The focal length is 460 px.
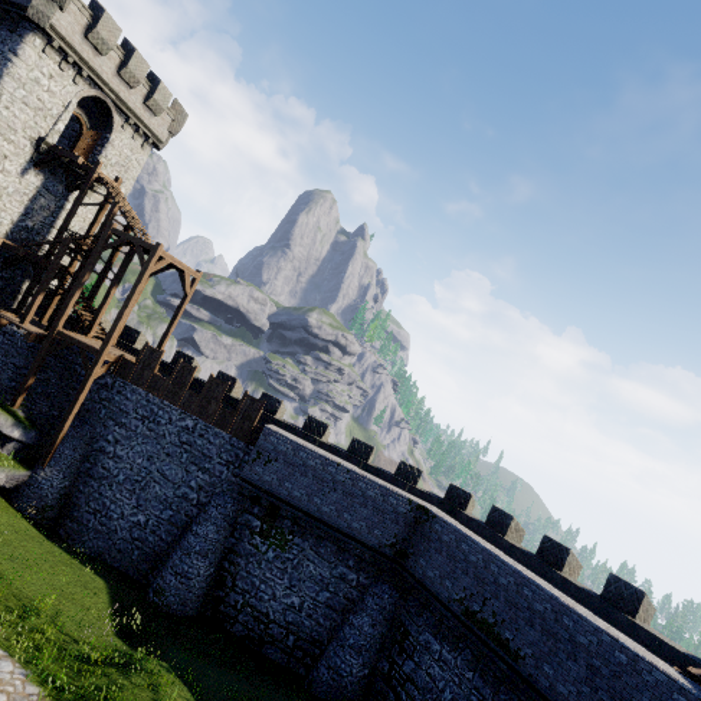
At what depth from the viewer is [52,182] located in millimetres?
28466

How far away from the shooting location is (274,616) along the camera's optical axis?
2038 cm

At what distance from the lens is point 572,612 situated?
13267 millimetres

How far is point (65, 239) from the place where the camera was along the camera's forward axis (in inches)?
994

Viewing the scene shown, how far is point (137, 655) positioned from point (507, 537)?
15.3 m

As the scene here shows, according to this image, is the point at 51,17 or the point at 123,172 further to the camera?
the point at 123,172

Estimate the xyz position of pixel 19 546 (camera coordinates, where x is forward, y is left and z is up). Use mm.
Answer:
(19065, 13190, -7914)

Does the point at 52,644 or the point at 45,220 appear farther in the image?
the point at 45,220

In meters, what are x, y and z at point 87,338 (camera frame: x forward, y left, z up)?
(25.50, 13.93, 0.53)

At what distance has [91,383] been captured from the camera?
76.0 feet

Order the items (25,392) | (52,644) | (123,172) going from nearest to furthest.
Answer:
1. (52,644)
2. (25,392)
3. (123,172)

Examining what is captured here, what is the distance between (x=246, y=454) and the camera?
22030 millimetres

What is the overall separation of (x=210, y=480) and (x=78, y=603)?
666 cm

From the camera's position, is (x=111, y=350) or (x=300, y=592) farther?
(x=111, y=350)

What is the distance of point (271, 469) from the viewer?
69.4ft

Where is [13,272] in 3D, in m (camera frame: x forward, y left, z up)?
(28.33, 19.55, 4.44)

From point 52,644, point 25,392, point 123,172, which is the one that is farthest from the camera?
point 123,172

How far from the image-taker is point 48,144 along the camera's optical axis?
26.9 metres

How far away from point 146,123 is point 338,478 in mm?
26988

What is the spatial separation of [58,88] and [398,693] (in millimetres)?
34028

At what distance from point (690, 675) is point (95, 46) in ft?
123

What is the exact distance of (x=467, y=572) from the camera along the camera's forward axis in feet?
54.4

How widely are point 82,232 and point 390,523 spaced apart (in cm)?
2724
